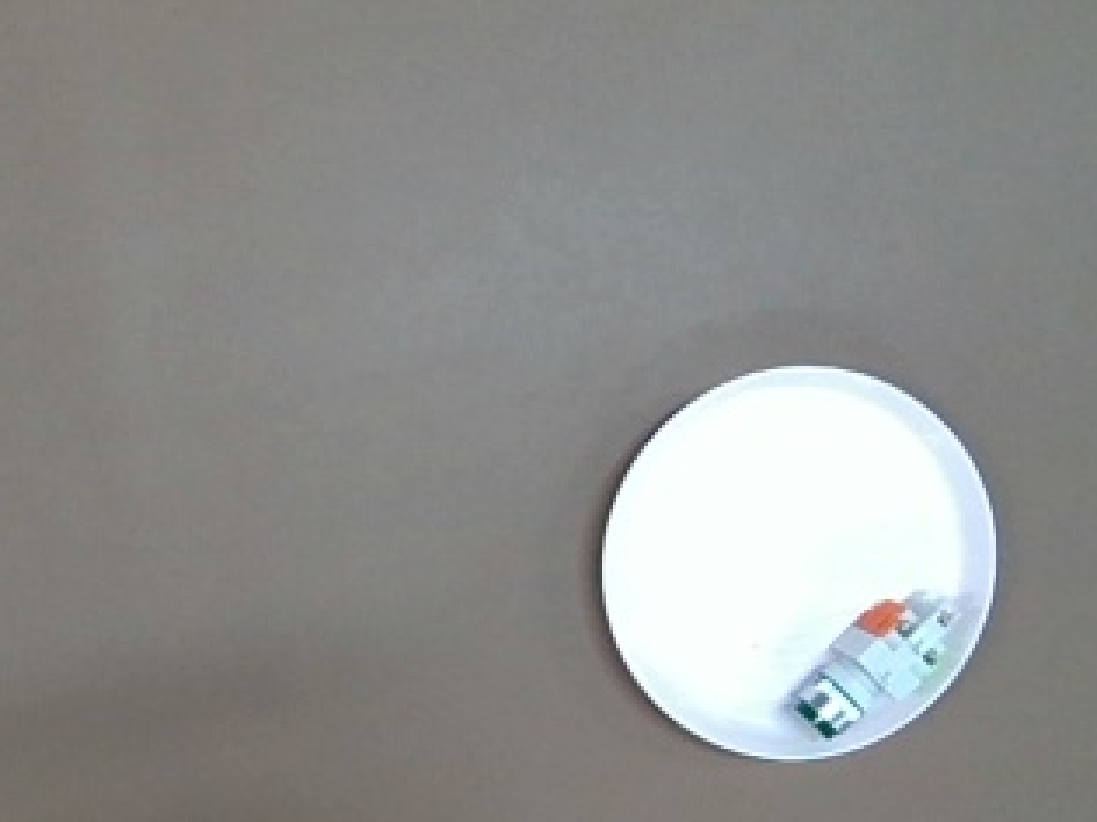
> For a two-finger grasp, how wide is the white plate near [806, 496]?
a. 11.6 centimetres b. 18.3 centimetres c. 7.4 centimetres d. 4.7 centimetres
b. 18.3 centimetres
